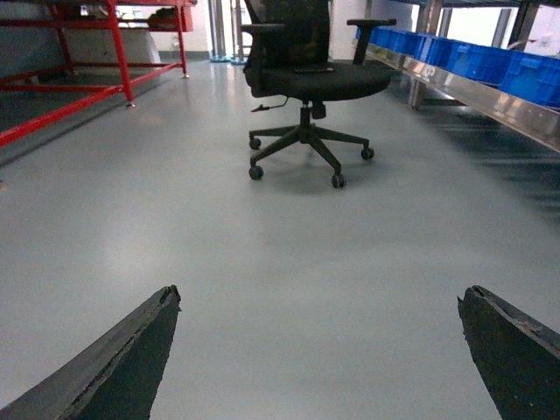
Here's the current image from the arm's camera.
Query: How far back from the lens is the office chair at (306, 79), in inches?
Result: The camera sees the office chair at (306, 79) at a depth of 50.7 inches.
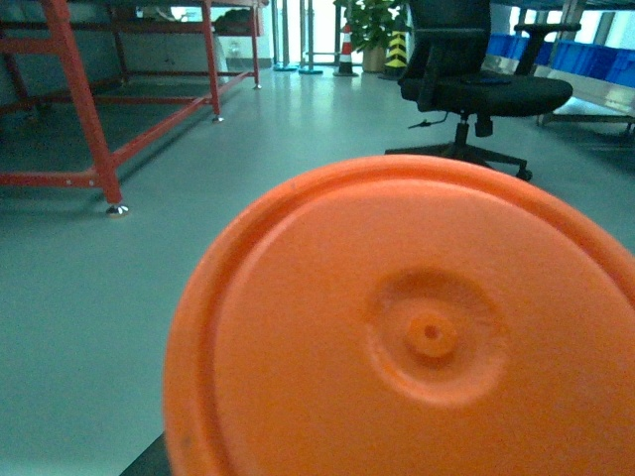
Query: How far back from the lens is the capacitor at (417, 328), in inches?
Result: The camera sees the capacitor at (417, 328) at a depth of 2.9 inches.
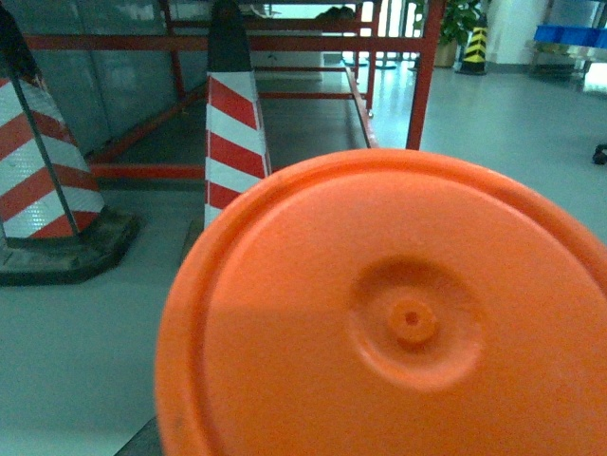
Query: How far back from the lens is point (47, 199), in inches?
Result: The camera sees point (47, 199) at a depth of 38.4 inches.
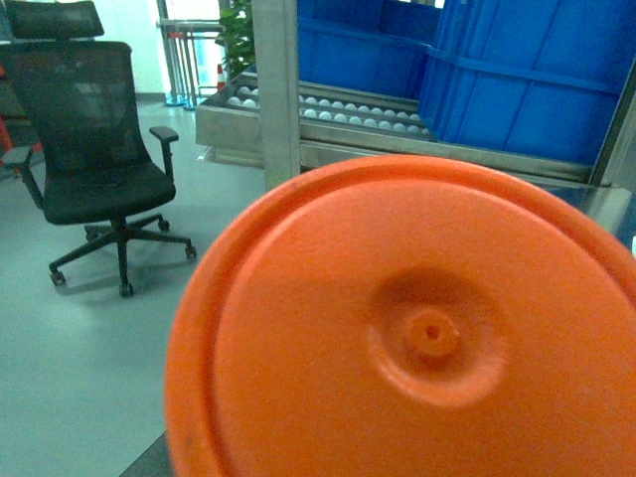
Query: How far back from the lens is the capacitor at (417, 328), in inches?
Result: The camera sees the capacitor at (417, 328) at a depth of 3.0 inches.
